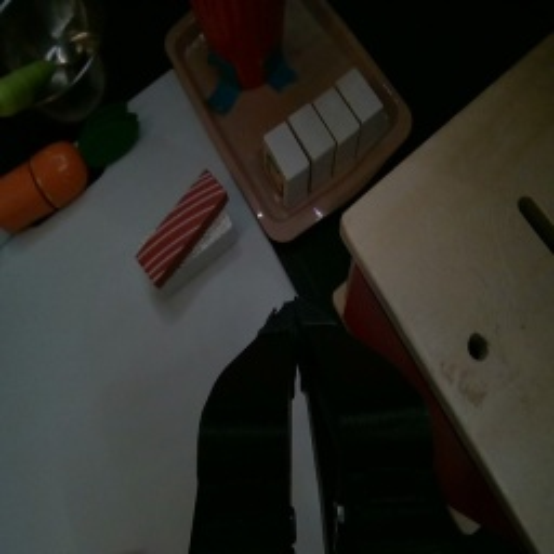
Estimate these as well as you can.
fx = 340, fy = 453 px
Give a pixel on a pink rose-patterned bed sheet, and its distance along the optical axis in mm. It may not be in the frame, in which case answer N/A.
N/A
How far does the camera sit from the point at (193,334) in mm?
277 millimetres.
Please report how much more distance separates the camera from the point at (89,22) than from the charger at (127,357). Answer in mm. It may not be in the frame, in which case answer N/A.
N/A
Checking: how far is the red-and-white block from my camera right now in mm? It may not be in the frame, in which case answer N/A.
266 millimetres.
